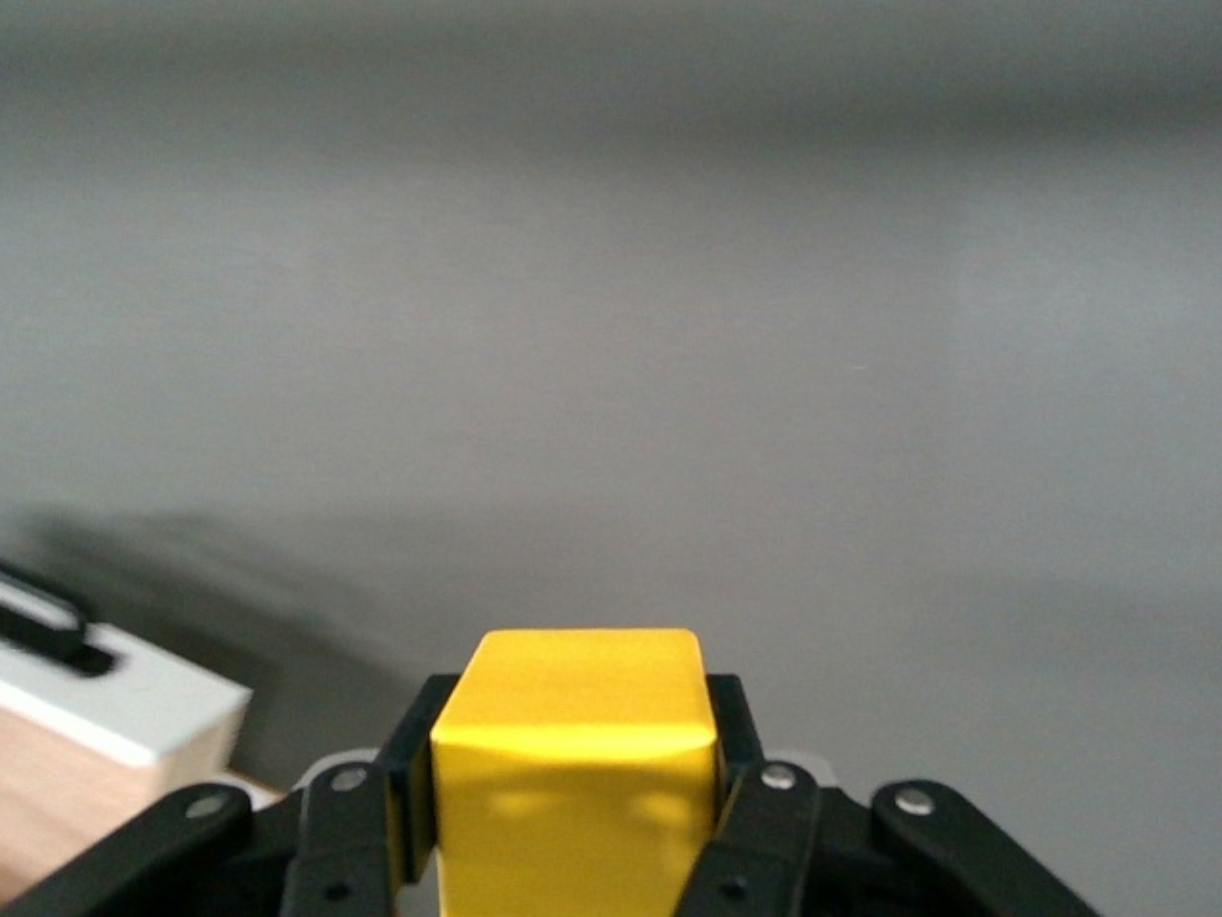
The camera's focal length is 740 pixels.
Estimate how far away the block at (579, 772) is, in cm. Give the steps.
True size ≈ 4.8 cm
Edges: (432, 772), (718, 772)
Size in the image = 718 - 432 = 286 px
Distance from the camera = focal length * true size / size in the image = 740 * 4.8 / 286 = 12.4 cm
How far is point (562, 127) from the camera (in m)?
0.475
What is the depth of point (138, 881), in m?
0.091
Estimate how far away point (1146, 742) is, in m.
0.490
